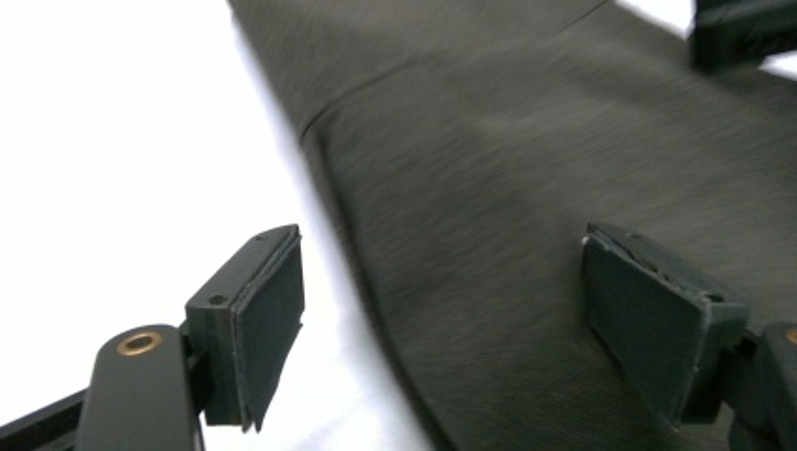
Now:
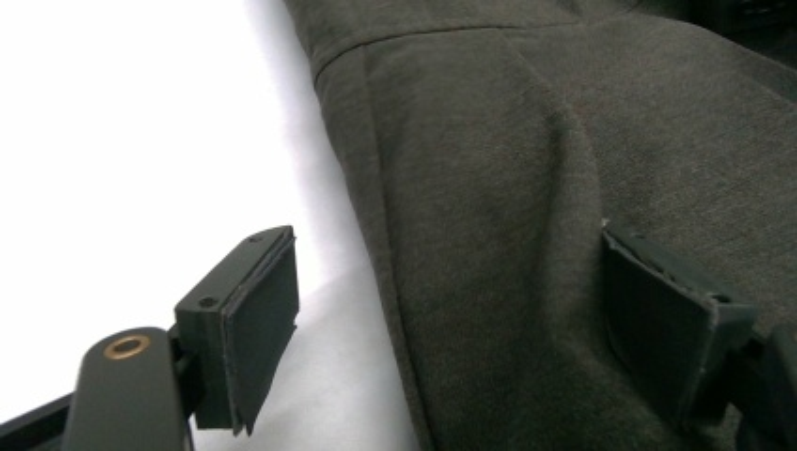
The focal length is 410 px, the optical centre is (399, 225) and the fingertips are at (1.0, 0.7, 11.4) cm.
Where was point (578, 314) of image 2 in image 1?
[563, 312]
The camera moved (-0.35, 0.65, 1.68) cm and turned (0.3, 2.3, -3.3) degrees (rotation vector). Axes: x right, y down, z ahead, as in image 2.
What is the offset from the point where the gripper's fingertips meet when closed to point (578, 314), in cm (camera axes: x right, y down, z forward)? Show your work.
Same point in image 1: (563, 312)
Lens distortion: small
Corrected for the turn = (563, 312) rotated by (-0.3, -2.3, 3.3) degrees = (539, 322)
Shift in x = 539 - 578 = -39 px
Pixels from centre = 539 - 399 = 140 px
Depth = (focal length · move right - pixels from centre · move ahead) / shift = (410 · (-0.35) - 140 · 1.68) / (-39) = (-143.5 - 235.2) / (-39) = -378.7 / (-39) = 9.7 cm
Right of the camera = (x - centre x) · depth / focal length = (578 - 399) · 9.7 / 410 = 4.2 cm
Down from the camera = (y - centre y) · depth / focal length = (314 - 225) · 9.7 / 410 = 2.1 cm
Offset = (right, down, depth) - fingertips = (4.2, 2.1, 9.7) - (1.0, 0.7, 11.4) = (3.2, 1.4, -1.7) cm
If I closed now, would that point be between the fingertips? maybe
